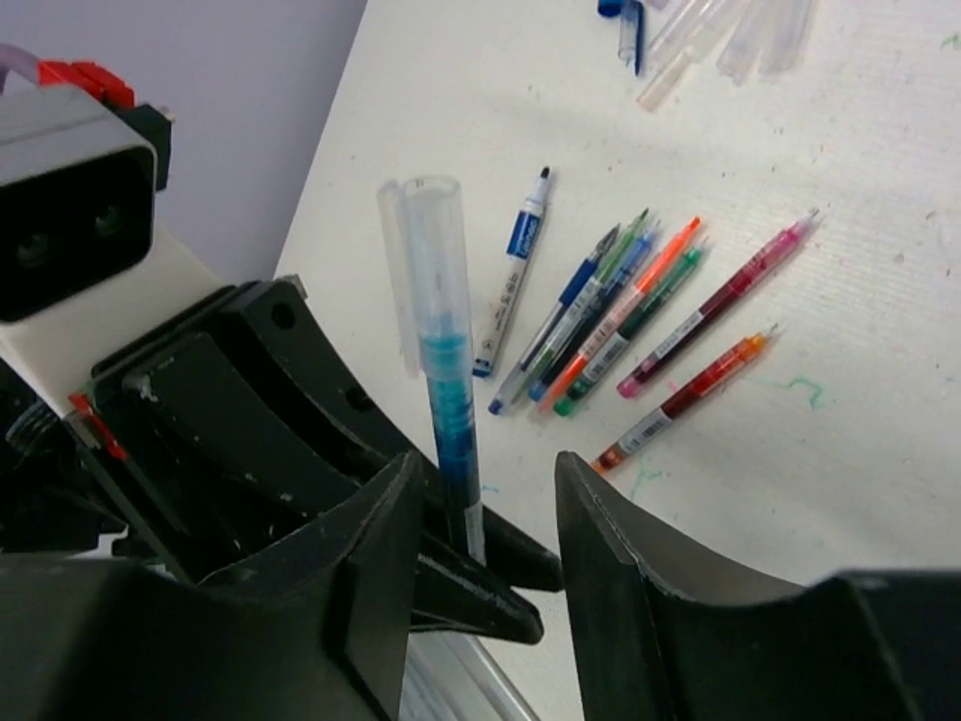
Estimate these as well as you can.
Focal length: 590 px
Tell me how much farther the gripper must advance to line up with the orange pen at pixel (646, 284). Reply in plain English. -> 15 centimetres along the approach axis.
To get my fingers lined up with the orange pen at pixel (646, 284), which way and how far do I move sideways? Reply in plain English. -> 8 centimetres to the right to line up with the orange pen at pixel (646, 284).
By how much should the gripper move forward to bring its tips level with the blue pen at pixel (512, 386)? Reply in plain English. -> That'd be 14 centimetres.
Left of the end effector or right of it, where's the blue pen at pixel (512, 386)? Reply in plain English. -> right
